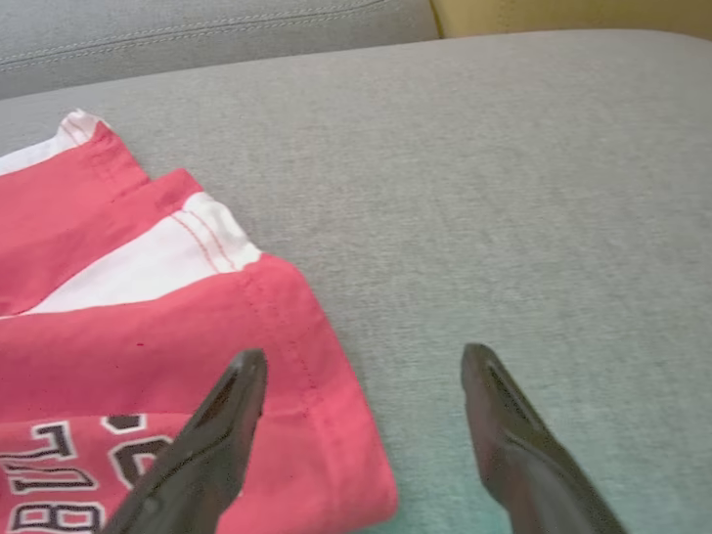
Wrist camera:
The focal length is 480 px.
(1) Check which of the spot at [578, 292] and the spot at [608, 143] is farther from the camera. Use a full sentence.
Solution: Of the spot at [578, 292] and the spot at [608, 143], the one with the larger depth is the spot at [608, 143].
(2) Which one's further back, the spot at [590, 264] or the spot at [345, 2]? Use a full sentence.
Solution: Ranking the spot at [590, 264] and the spot at [345, 2] by depth, the farther comes out as the spot at [345, 2].
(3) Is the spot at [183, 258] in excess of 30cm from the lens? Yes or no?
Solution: No
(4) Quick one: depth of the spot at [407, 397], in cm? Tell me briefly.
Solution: The spot at [407, 397] lies at roughly 14.6cm from the camera.
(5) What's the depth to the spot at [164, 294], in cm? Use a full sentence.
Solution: Looking through the camera, the spot at [164, 294] is about 16.3cm away.
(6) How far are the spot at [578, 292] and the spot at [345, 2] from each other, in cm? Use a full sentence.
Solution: The estimated distance from the spot at [345, 2] to the spot at [578, 292] is 37.0cm.
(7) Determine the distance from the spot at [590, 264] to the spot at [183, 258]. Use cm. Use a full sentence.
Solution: In the real scene, the spot at [590, 264] and the spot at [183, 258] are separated by 14.9cm, point to point.
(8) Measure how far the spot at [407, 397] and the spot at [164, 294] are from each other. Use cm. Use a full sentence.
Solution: Between the spot at [407, 397] and the spot at [164, 294], the distance is 8.8cm.
